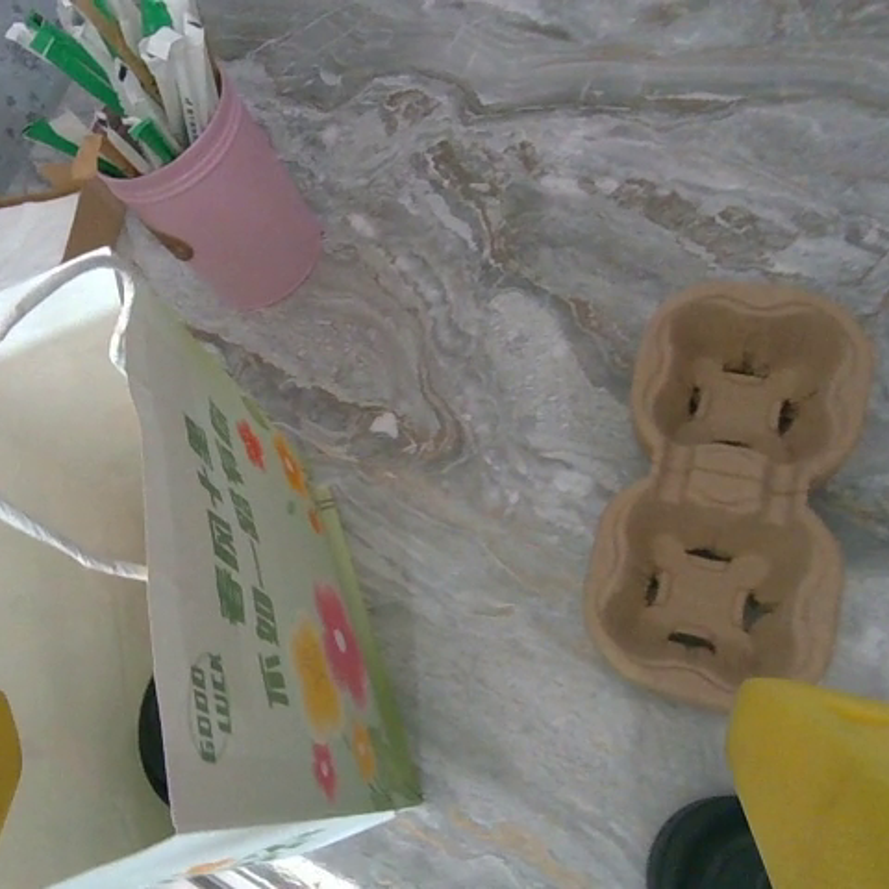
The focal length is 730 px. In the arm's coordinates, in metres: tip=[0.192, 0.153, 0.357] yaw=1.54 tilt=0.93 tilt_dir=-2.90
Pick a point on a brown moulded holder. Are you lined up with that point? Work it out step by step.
Brown moulded holder: at (715, 582)
Going straight down, the gripper lands at: (592, 767)
Gap right in the picture: about 0.076 m
Gap up in the picture: about 0.085 m
Picture right, in the arm's axes = (cos(yaw), sin(yaw)) = (cos(1.54), sin(1.54)) = (0.031, 1.000)
Picture up, in the arm's axes = (-sin(yaw), cos(yaw)) = (-1.000, 0.031)
Move = gap right * picture right + gap up * picture up = 0.076 * (0.031, 1.000) + 0.085 * (-1.000, 0.031) = (-0.083, 0.079) m
Goal = tip + move = (0.192, 0.153) + (-0.083, 0.079) = (0.109, 0.232) m
Distance to move = sqrt((-0.083)^2 + 0.079^2) = 0.115 m
Lined up (within 0.02 m)? 0.115 >= 0.02, so no
